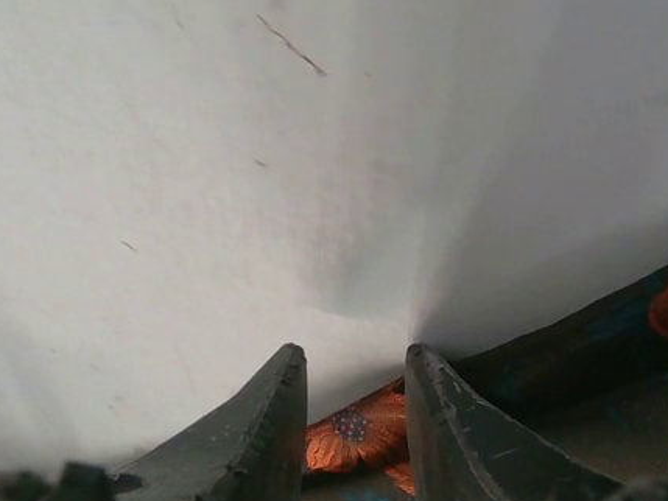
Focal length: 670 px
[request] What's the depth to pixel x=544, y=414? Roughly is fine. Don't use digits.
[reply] five inches
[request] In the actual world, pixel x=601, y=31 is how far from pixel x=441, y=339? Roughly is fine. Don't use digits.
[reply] three inches
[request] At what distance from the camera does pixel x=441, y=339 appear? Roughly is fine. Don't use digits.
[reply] six inches
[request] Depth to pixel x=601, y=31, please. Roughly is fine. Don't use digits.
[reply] four inches
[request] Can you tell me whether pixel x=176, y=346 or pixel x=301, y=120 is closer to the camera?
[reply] pixel x=301, y=120
